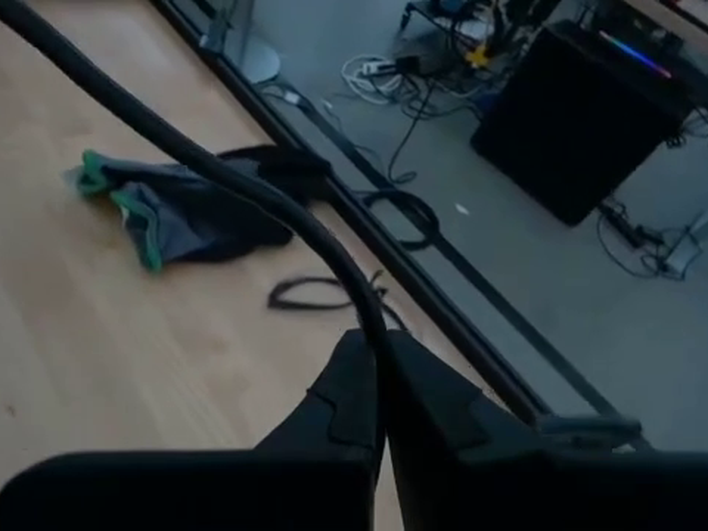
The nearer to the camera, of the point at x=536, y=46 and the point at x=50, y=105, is the point at x=50, y=105.
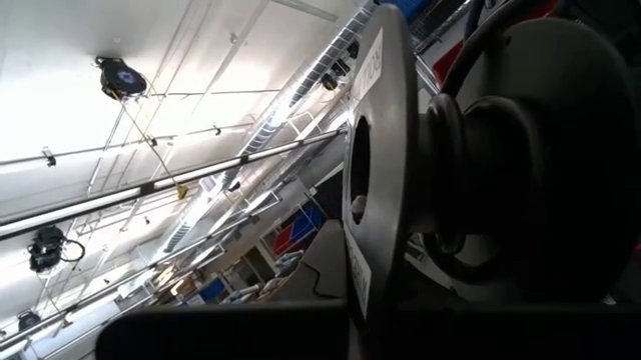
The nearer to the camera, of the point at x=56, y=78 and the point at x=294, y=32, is the point at x=56, y=78.
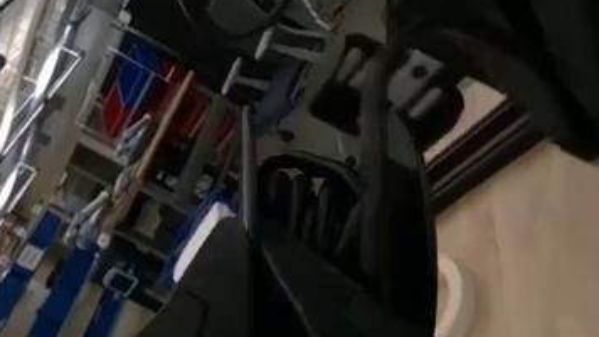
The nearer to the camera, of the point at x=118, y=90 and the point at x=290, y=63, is the point at x=290, y=63.
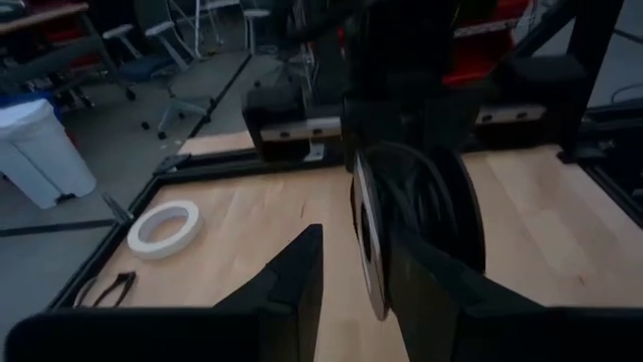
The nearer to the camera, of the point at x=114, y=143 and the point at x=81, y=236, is the point at x=81, y=236.
